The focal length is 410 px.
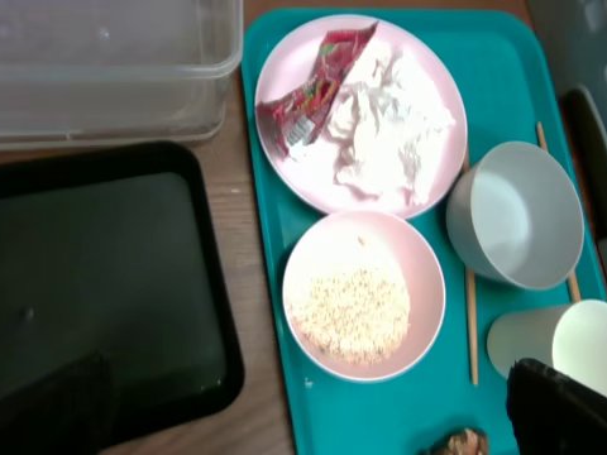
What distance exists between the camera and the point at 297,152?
1.110ft

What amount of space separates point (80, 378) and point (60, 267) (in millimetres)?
247

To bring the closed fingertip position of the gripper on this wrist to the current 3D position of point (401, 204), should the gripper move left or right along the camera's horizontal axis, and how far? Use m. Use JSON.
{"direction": "right", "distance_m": 0.082}

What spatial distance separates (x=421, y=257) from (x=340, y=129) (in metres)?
0.122

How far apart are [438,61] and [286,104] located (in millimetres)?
160

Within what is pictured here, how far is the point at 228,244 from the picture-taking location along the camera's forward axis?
0.323 meters

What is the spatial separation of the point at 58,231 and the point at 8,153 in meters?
0.068

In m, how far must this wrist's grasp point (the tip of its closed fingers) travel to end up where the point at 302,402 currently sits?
0.233

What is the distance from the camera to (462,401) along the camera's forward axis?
0.336 meters

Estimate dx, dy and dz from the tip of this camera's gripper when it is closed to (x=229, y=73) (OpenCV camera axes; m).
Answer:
(-0.045, -0.124, 0.145)

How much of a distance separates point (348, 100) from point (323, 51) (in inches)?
1.86

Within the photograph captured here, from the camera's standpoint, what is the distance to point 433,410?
329 millimetres

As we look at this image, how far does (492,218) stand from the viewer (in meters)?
0.365

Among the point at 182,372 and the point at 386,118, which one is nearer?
the point at 182,372

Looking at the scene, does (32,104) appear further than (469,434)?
No

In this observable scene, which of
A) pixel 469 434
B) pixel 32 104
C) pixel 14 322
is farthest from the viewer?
pixel 469 434

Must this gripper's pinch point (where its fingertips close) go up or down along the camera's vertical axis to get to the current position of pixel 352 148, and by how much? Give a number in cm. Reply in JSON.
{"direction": "up", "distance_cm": 9.7}

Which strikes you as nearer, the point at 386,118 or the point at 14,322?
the point at 14,322

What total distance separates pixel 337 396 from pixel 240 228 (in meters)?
0.151

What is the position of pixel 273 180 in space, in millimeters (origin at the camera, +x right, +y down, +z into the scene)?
(-24, -38, 335)

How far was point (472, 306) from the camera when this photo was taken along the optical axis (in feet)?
1.142

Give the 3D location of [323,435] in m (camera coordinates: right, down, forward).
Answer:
(0.015, 0.158, 0.309)

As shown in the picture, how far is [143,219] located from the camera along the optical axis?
12.24 inches

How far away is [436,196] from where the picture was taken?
343mm

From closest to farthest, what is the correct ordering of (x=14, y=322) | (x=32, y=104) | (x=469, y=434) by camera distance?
(x=32, y=104), (x=14, y=322), (x=469, y=434)

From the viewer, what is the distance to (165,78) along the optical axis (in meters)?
0.232

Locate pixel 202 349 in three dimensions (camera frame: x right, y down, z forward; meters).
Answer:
(-0.074, 0.090, 0.303)
